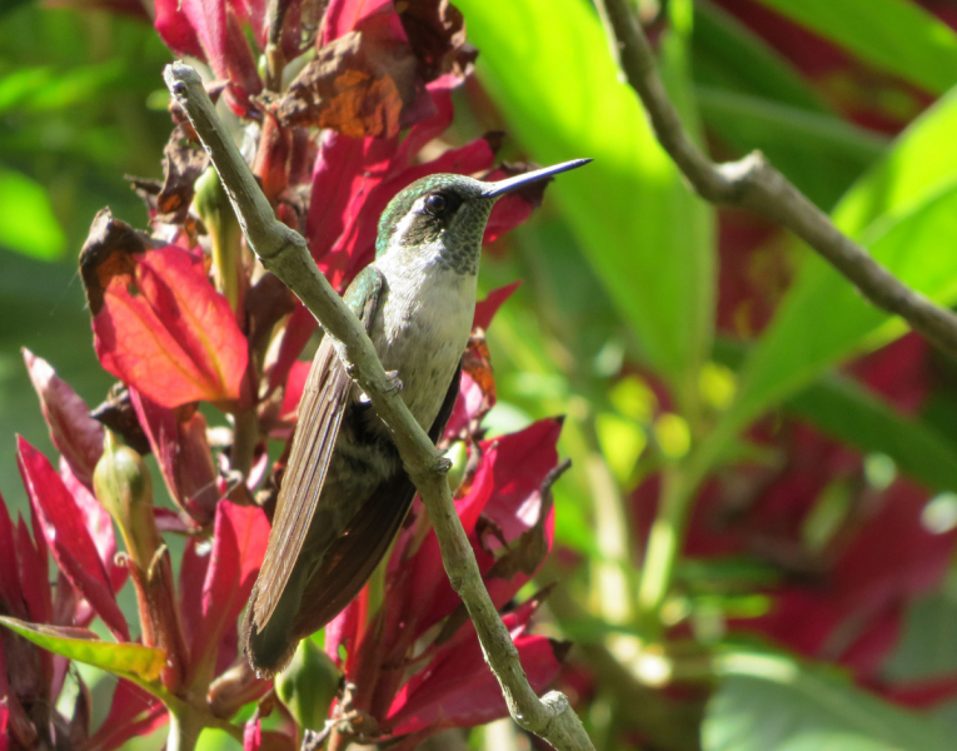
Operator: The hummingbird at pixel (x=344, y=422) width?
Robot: Approximately 2.4 cm
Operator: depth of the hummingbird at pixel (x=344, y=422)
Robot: Approximately 26.8 cm
